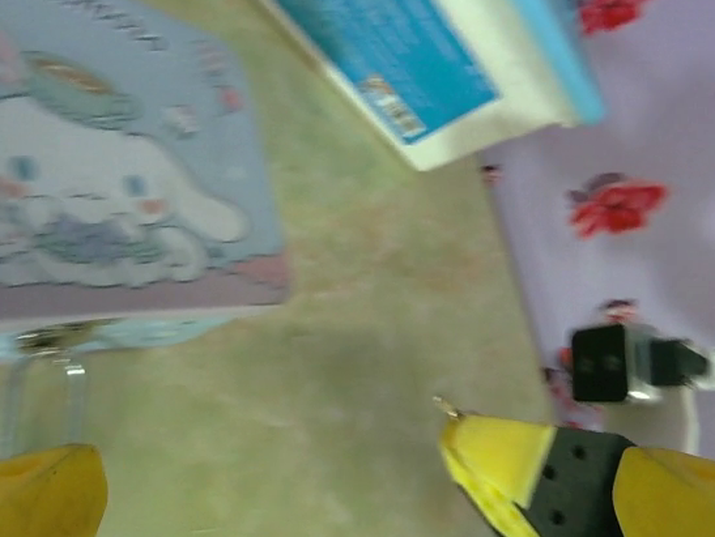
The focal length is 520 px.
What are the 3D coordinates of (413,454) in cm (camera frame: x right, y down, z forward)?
(4.1, 13.7, 37.5)

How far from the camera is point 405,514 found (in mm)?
345

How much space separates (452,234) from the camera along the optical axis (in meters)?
0.570

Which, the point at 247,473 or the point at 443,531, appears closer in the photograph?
the point at 247,473

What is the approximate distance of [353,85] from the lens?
46.0 cm

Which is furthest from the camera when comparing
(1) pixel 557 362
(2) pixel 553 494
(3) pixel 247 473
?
(1) pixel 557 362

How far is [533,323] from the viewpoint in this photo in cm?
72.5

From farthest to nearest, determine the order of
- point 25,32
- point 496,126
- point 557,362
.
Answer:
point 557,362, point 496,126, point 25,32

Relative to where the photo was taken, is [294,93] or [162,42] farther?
[294,93]

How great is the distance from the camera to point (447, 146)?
504 millimetres

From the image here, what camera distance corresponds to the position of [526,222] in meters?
0.747

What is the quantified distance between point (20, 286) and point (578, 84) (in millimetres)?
411

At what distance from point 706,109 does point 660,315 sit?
0.842 feet

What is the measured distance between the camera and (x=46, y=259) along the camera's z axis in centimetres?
14.5

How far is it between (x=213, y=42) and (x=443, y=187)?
0.398 m

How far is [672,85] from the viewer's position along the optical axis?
650 millimetres

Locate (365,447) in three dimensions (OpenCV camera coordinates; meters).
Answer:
(0.005, 0.118, 0.336)

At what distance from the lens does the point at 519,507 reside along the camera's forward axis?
0.199 meters

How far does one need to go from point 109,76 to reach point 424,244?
0.362m

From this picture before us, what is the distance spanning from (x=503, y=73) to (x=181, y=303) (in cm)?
35.5

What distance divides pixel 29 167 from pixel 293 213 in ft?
0.716

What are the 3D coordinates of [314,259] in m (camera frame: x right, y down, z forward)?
(-0.030, -0.006, 0.363)

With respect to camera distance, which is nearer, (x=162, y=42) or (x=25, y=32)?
(x=25, y=32)
